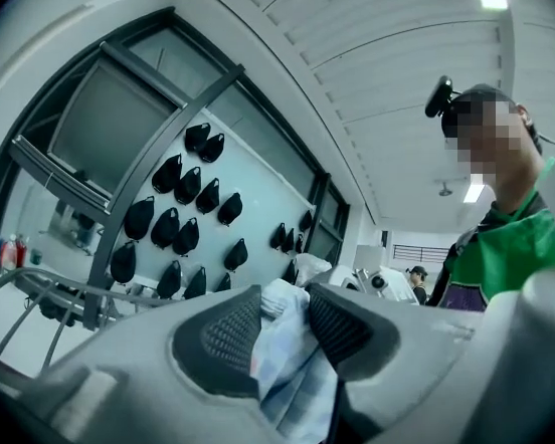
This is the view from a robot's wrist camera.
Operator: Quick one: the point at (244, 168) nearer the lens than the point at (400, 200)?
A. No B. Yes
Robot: B. Yes
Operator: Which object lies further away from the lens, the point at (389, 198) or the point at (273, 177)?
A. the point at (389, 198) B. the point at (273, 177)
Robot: A. the point at (389, 198)
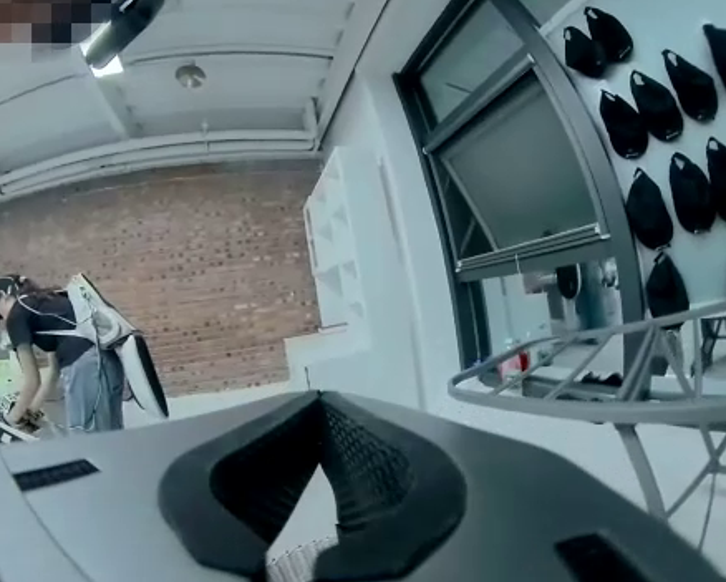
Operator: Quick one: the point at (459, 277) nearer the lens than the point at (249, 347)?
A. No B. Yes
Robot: B. Yes
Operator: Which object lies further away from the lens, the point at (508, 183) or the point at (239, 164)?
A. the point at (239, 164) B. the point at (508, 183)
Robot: A. the point at (239, 164)
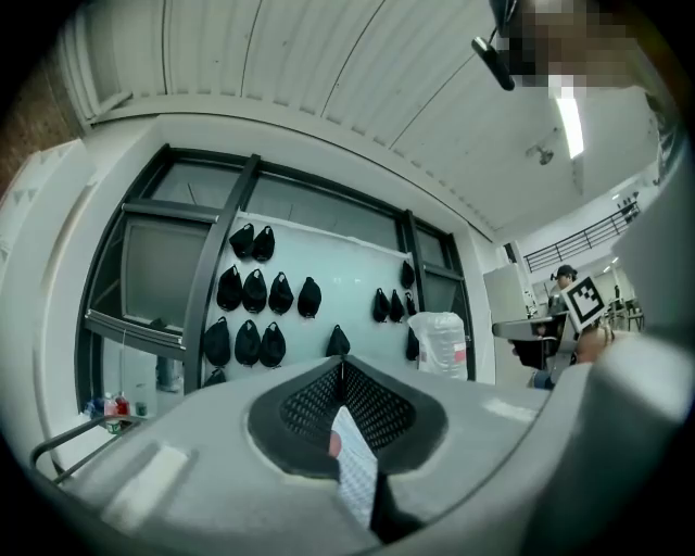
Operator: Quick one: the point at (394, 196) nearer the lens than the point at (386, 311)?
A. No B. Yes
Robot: A. No
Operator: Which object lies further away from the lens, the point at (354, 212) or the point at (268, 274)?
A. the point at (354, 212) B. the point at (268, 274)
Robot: A. the point at (354, 212)
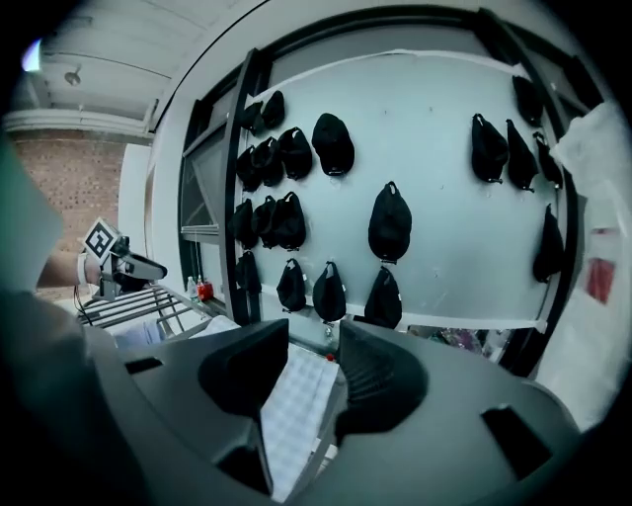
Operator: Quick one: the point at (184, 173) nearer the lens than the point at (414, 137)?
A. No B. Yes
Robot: A. No
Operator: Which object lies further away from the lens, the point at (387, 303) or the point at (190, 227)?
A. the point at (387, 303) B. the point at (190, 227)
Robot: B. the point at (190, 227)
